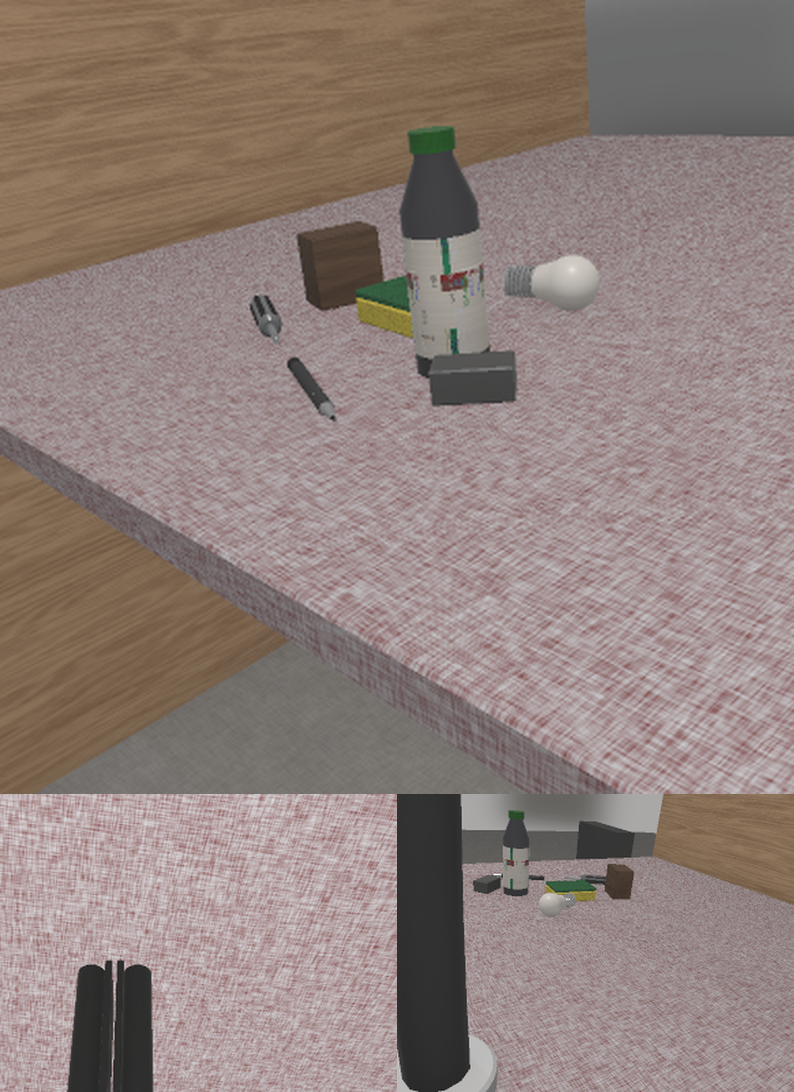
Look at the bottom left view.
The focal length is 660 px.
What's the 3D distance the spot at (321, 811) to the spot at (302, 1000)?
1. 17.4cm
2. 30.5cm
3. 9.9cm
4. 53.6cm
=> 1.
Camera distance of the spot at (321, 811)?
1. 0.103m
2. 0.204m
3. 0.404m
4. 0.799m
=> 3.
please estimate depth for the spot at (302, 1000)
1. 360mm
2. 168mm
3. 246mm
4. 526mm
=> 4.
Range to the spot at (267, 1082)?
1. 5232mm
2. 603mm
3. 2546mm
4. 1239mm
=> 2.
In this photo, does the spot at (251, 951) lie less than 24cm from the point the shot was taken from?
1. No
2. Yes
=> 1.
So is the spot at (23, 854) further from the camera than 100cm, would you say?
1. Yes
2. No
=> 2.
